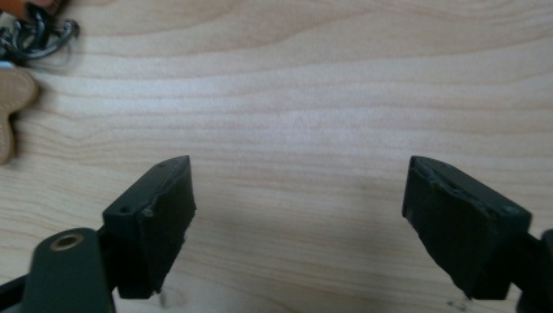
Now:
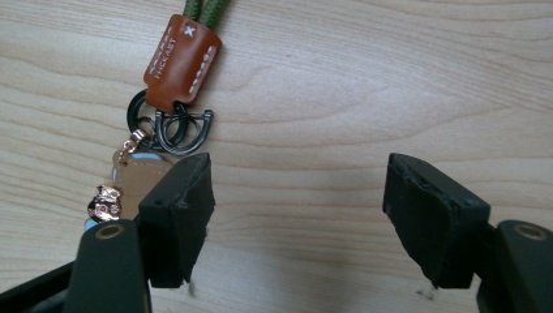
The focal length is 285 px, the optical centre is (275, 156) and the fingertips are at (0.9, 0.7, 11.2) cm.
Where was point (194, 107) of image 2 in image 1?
[59, 22]
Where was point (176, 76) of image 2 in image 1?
out of view
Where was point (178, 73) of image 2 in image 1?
out of view
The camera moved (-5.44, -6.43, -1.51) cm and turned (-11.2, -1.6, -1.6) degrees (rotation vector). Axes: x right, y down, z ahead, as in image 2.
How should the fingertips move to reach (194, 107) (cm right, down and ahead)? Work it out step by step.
Same point in image 1: (59, 22)
Lens distortion: small
Without the rotation = (59, 22) rotated by (11.2, 1.6, 1.6) degrees = (51, -57)
Parallax in y = -57 - 107 = -164 px
Pixels from centre = -57 - 156 = -213 px
Depth = (focal length × move down - pixels from centre × move ahead) / parallax = (285 × (-6.43) - (-213) × (-1.51)) / (-164) = (-1832.55 - 321.63) / (-164) = -2154.18 / (-164) = 13.1 cm
Right of the camera = (x - centre x) × depth / focal length = (194 - 275) × 13.1 / 285 = -3.7 cm
Down from the camera = (y - centre y) × depth / focal length = (107 - 156) × 13.1 / 285 = -2.3 cm
Offset = (right, down, depth) - fingertips = (-3.7, -2.3, 13.1) - (0.9, 0.7, 11.2) = (-4.6, -3.0, 1.9) cm
Between the fingers? no
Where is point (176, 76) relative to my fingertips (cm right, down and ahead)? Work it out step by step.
Same point in image 1: out of view, so can't triangulate
Estimated depth ≈ 11.8 cm
Right of the camera = (x - centre x) × depth / focal length = (176 - 275) × 11.8 / 285 = -4.1 cm
Down from the camera = (y - centre y) × depth / focal length = (76 - 156) × 11.8 / 285 = -3.3 cm
Offset = (right, down, depth) - fingertips = (-4.1, -3.3, 11.8) - (0.9, 0.7, 11.2) = (-5.0, -4.0, 0.6) cm
Between the fingers? no
